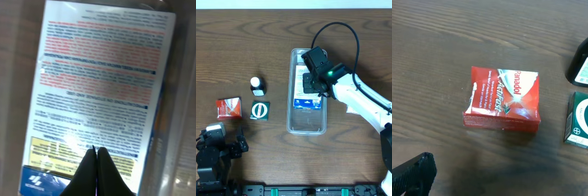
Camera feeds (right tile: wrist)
The width of the red cardboard carton marked Panadol located at (501,100) is 7.6 cm.
The distance from the camera to the red cardboard carton marked Panadol located at (501,100) is 19.6 cm.
